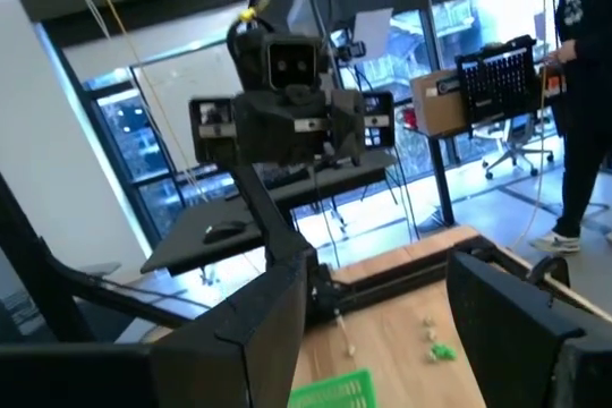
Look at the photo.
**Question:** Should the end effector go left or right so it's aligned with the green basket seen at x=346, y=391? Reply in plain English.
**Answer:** To reach the green basket, the hand has to go left.

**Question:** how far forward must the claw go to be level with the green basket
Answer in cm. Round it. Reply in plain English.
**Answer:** Along the gripper's pointing direction, the green basket lies ahead of the fingertips by 25 cm.

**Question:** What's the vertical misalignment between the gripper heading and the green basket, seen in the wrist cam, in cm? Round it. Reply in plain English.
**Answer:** Seen from the wrist camera, the green basket sits off the gripper axis vertically, at 32 cm down.

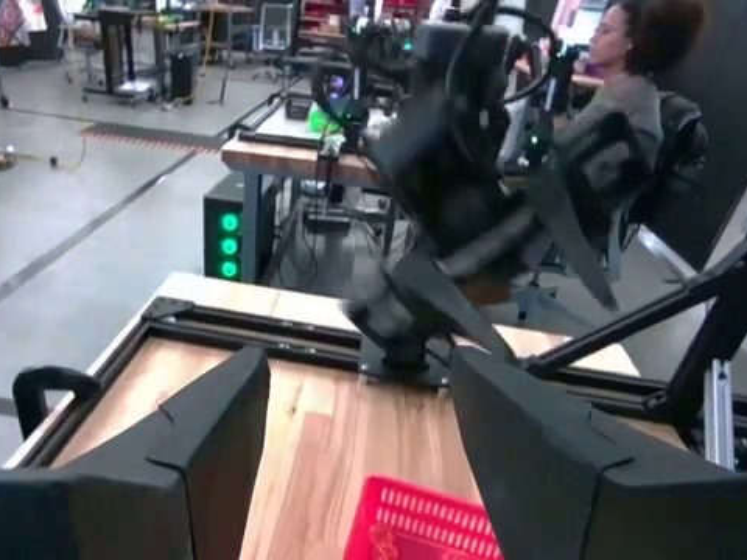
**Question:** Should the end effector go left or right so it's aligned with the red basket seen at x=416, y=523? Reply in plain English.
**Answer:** To reach the red basket, the hand has to go right.

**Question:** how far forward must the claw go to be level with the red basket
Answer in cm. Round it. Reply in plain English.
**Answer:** Along the gripper's pointing direction, the red basket lies ahead of the fingertips by 28 cm.

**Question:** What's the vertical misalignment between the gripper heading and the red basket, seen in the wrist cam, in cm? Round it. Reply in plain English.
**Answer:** Seen from the wrist camera, the red basket sits off the gripper axis vertically, at 32 cm down.

